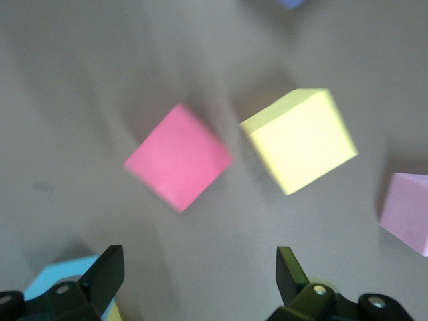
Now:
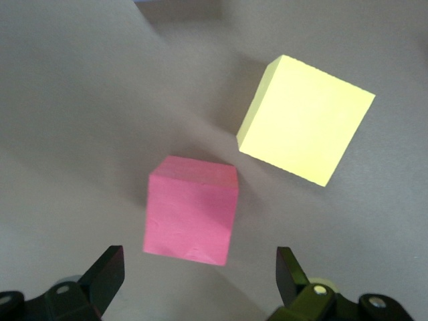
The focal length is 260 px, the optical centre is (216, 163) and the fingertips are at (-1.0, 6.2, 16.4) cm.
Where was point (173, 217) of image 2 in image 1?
[170, 150]
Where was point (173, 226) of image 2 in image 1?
[164, 157]
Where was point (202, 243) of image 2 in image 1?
[177, 184]
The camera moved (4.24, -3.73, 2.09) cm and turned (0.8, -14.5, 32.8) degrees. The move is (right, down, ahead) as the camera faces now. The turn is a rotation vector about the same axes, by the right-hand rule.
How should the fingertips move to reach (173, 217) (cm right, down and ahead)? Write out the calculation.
In image 1: (170, 150)
Lens distortion: small
Without the rotation = (170, 150) rotated by (-0.8, 14.5, -32.8) degrees = (234, 162)
Shift in x = 234 - 173 = 61 px
Pixels from centre = 234 - 216 = 18 px
Depth = (focal length * move right - pixels from centre * move ahead) / shift = (260 * 4.24 - 18 * 2.09) / 61 = (1102.4 - 37.62) / 61 = 1064.78 / 61 = 17.5 cm
Right of the camera = (x - centre x) * depth / focal length = (173 - 216) * 17.5 / 260 = -2.9 cm
Down from the camera = (y - centre y) * depth / focal length = (217 - 163) * 17.5 / 260 = 3.6 cm
From the fingertips = (right, down, depth) - fingertips = (-2.9, 3.6, 17.5) - (-1.0, 6.2, 16.4) = (-1.9, -2.6, 1.1) cm
Between the fingers? no
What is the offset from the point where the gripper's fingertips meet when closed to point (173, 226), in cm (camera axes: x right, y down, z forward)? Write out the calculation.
In image 1: (164, 157)
Lens distortion: small
Without the rotation = (164, 157) rotated by (-0.8, 14.5, -32.8) degrees = (233, 171)
Shift in x = 233 - 173 = 60 px
Pixels from centre = 233 - 216 = 17 px
Depth = (focal length * move right - pixels from centre * move ahead) / shift = (260 * 4.24 - 17 * 2.09) / 60 = (1102.4 - 35.53) / 60 = 1066.87 / 60 = 17.8 cm
Right of the camera = (x - centre x) * depth / focal length = (173 - 216) * 17.8 / 260 = -2.9 cm
Down from the camera = (y - centre y) * depth / focal length = (226 - 163) * 17.8 / 260 = 4.3 cm
From the fingertips = (right, down, depth) - fingertips = (-2.9, 4.3, 17.8) - (-1.0, 6.2, 16.4) = (-1.9, -1.9, 1.4) cm
Between the fingers? no
